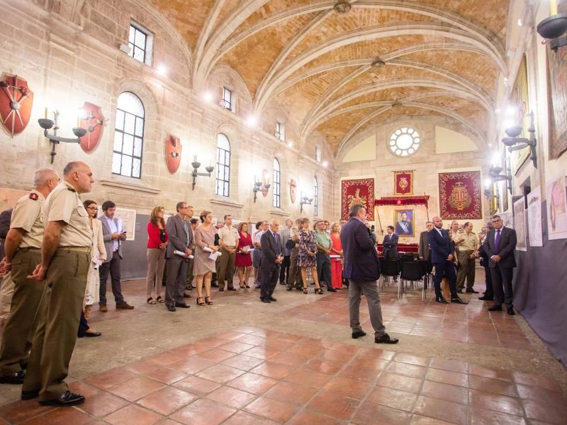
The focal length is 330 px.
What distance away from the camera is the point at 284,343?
11.6 ft

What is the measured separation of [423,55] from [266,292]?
12.1 meters

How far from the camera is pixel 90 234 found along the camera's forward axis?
244 centimetres

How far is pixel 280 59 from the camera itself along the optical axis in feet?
40.9

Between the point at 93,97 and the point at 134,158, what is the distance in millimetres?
1790

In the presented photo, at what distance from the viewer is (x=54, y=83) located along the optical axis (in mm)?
7092

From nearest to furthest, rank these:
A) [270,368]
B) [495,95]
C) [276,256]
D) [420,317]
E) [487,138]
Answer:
[270,368], [420,317], [276,256], [495,95], [487,138]

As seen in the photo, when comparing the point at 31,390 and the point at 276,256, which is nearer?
the point at 31,390

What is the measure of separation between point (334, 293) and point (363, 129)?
50.8 ft

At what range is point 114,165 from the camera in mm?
8663

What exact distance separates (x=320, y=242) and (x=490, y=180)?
11582mm

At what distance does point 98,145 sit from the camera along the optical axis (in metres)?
7.93

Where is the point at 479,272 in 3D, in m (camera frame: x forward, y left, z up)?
(12.19, -7.37, -2.26)

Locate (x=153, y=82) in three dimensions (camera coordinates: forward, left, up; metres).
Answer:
(9.37, 3.65, 3.66)

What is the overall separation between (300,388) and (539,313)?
3437mm

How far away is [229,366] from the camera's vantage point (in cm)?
286

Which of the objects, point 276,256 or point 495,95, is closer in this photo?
point 276,256

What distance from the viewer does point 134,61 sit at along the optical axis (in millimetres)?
8779

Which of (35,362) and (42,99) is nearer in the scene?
(35,362)

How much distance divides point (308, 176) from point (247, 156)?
563cm

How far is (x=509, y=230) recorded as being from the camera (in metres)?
5.24

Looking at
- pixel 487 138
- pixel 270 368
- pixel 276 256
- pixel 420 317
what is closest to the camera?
pixel 270 368

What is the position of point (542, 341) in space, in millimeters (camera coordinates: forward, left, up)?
(3631, -2912, -1452)
